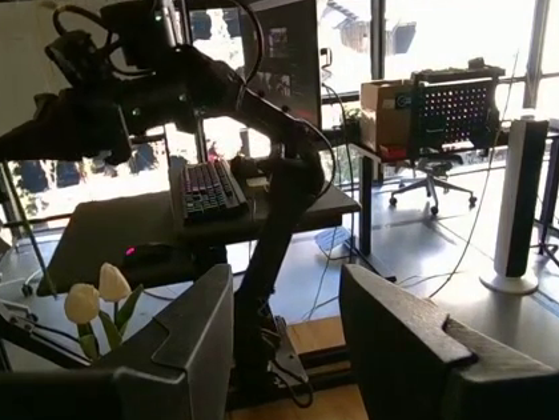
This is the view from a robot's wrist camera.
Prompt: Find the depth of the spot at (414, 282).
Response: 2.62 m.

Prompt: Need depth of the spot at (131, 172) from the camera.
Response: 3.23 m.

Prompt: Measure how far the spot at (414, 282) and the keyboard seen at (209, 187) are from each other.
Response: 1.83 m.

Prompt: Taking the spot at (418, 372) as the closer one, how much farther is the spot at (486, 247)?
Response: 2.87 m.

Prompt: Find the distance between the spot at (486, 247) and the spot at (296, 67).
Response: 2.40 m.

